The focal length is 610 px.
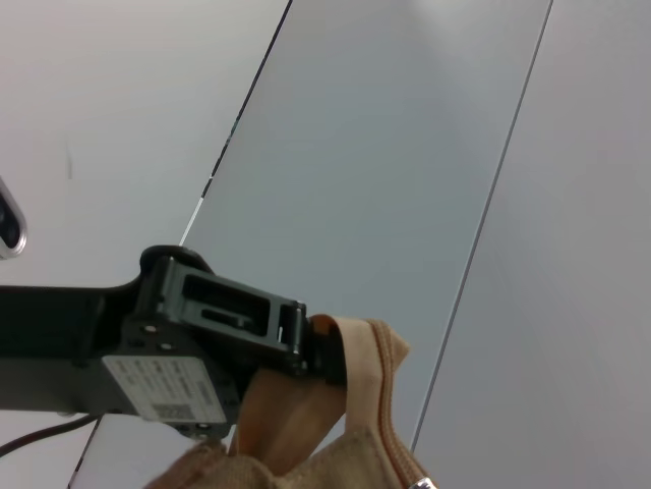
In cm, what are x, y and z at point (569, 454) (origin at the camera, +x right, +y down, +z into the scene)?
(16.2, 14.3, 42.7)

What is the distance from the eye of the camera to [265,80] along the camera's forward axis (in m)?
0.81

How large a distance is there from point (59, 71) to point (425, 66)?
0.40m

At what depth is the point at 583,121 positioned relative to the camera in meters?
0.53

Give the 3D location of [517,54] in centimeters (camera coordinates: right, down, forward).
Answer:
(18.0, -18.6, 60.5)

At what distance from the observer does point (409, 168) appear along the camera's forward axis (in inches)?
24.40

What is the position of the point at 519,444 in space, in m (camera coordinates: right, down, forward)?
(0.135, 0.144, 0.449)

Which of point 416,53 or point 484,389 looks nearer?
point 484,389

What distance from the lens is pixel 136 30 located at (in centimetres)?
71.9

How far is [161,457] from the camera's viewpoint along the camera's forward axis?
66.5cm

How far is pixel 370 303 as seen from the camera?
579 mm

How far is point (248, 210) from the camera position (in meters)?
0.73

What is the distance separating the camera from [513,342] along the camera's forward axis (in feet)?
1.59

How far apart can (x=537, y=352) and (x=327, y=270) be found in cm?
23.0

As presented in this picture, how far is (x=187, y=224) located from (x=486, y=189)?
41.3 cm

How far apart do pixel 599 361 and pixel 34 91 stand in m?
0.60

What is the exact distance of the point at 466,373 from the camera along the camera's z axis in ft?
1.62

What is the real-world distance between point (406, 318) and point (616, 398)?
0.18 m

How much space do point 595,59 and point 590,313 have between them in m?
0.24

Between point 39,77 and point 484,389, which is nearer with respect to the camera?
point 484,389
